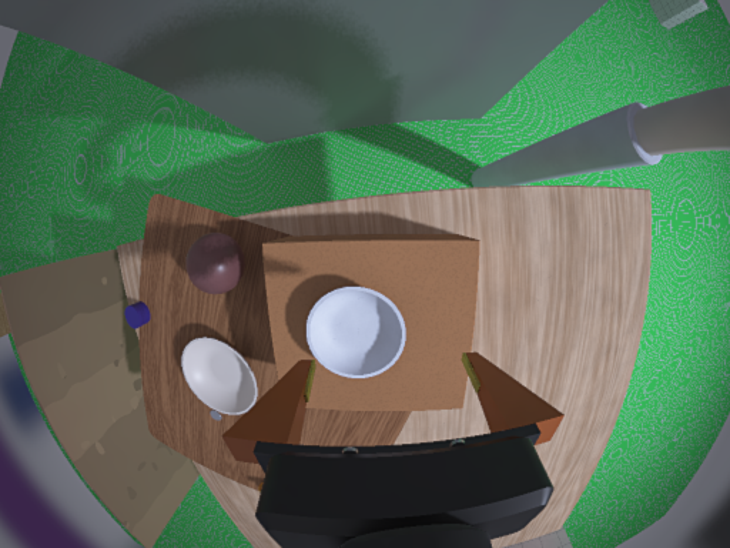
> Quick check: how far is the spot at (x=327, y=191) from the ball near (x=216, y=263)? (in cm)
82.3cm
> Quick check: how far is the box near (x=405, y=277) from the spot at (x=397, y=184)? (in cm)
84.2cm
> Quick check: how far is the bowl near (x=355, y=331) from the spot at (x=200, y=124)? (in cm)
124.0cm
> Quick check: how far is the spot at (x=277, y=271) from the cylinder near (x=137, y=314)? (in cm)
26.6cm
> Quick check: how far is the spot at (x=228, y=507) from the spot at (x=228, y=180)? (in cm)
109.6cm
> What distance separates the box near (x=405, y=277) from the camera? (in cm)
23.1cm
